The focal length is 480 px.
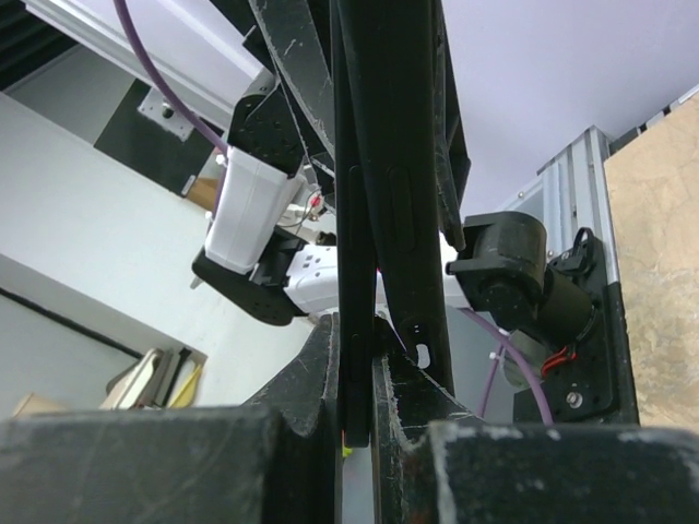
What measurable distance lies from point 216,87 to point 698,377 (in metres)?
0.827

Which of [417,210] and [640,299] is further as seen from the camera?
[640,299]

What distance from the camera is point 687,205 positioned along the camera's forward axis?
41.8 cm

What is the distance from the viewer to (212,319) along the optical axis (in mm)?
2649

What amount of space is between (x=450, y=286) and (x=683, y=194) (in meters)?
0.234

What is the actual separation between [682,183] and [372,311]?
462mm

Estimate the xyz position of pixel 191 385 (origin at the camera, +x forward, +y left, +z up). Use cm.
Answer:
(240.2, 79.6, -62.6)

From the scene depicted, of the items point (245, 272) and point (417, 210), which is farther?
point (245, 272)

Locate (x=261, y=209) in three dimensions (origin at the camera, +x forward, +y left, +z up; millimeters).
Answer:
(421, 77, 47)

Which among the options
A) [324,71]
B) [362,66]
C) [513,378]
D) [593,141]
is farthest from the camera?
[593,141]

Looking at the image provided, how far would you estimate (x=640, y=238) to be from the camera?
0.448 m

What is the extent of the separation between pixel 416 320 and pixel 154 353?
2.633 m

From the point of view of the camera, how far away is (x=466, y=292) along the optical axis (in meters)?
0.420

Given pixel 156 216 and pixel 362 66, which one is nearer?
pixel 362 66

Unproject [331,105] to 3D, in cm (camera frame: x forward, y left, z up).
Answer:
(18.3, 0.7, 6.0)

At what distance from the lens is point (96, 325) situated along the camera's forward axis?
2.548 m

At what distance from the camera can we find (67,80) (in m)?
3.044

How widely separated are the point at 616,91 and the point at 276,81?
1.506 feet

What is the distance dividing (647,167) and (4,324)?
9.236ft

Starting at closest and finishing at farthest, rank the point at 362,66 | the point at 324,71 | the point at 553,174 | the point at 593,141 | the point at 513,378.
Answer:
the point at 362,66, the point at 324,71, the point at 513,378, the point at 593,141, the point at 553,174

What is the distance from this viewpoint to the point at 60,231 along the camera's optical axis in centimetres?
248.7

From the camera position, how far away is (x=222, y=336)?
2.621 m

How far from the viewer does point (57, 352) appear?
7.998 feet
